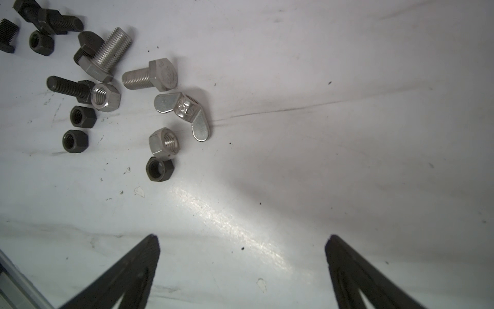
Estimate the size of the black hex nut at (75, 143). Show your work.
Physical size ≈ 2.2 cm
Opposite edges: (75, 130), (75, 152)
Apparent size = 152 - 130 = 22 px
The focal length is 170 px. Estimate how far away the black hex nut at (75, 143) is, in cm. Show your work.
Distance from the camera = focal length * physical size / apparent size = 170 * 2.2 / 22 = 17.0 cm
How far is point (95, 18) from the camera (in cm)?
18.7
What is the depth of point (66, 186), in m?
0.20
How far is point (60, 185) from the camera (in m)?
0.20
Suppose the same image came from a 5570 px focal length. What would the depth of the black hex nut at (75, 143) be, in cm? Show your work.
Distance from the camera = focal length * physical size / apparent size = 5570 * 2.2 / 22 = 557.0 cm
